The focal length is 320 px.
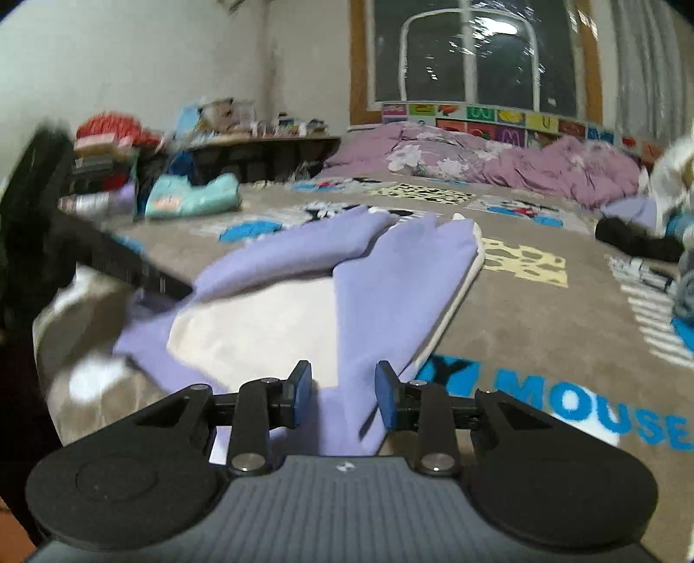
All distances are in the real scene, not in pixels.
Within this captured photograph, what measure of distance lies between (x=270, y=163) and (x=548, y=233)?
7.165 feet

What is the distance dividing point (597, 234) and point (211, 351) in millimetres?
663

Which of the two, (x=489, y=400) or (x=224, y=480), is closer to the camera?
(x=224, y=480)

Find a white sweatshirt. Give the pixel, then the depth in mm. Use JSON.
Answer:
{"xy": [260, 334], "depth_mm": 211}

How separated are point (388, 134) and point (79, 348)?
1.714 metres

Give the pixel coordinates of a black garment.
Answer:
(638, 243)

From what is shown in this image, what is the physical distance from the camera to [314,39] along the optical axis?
174.0cm

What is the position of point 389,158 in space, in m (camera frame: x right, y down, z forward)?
(0.226, -0.646, 1.451)

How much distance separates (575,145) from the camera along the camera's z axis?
1.134 meters

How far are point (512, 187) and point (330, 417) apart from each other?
4.512 feet

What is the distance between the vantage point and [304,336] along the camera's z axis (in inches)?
8.20

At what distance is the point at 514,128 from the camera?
4.488ft

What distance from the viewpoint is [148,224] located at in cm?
53.5

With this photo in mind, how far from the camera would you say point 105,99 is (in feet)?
3.655

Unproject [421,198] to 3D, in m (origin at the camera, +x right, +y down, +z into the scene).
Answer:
(0.193, -0.230, 0.754)

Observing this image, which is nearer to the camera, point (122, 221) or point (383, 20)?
point (122, 221)

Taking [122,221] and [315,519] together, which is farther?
[122,221]

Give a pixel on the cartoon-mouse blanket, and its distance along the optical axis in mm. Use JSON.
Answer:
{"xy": [542, 321], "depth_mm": 225}

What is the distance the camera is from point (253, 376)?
0.173 metres

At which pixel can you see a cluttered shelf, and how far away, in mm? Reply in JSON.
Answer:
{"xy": [260, 126], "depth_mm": 1892}

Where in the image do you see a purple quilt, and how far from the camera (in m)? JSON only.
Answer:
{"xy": [499, 160], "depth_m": 1.225}

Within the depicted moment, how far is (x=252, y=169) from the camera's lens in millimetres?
2193
